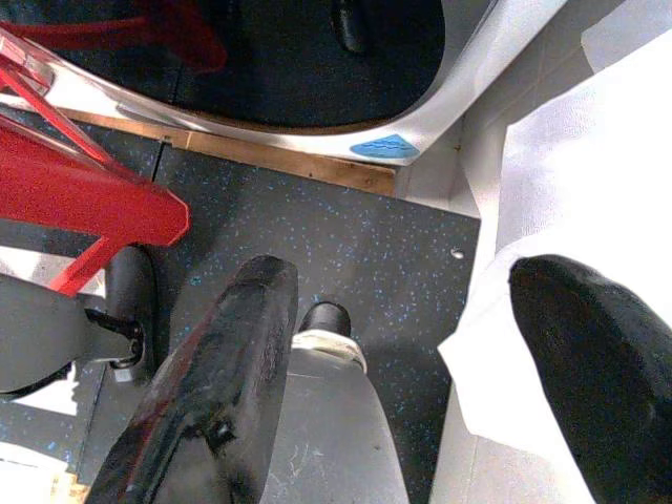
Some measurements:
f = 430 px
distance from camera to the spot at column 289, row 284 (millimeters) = 89
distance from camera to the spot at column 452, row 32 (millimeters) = 304
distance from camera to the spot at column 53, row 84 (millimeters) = 722
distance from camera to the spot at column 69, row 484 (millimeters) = 624
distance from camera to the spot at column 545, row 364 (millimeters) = 87
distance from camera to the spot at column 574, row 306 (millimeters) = 77
